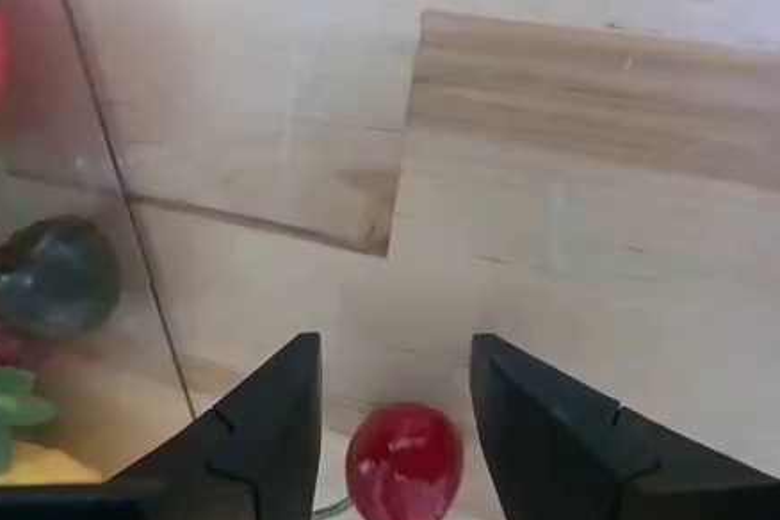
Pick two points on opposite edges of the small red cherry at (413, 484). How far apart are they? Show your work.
True size ≈ 2.2 cm
Endpoints: (348, 451), (451, 504)
Size in pixels = √((451 - 348)² + (504 - 451)²) = 116 px
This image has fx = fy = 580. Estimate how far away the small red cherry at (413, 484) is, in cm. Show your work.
Distance from the camera = focal length · true size / size in pixels = 580 · 2.2 / 116 = 11.0 cm
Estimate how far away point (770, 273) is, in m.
0.091
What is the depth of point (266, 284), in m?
0.119
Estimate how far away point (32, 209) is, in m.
0.128
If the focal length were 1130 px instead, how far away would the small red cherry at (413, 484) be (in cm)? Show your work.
Distance from the camera = focal length · true size / size in pixels = 1130 · 2.2 / 116 = 21.4 cm
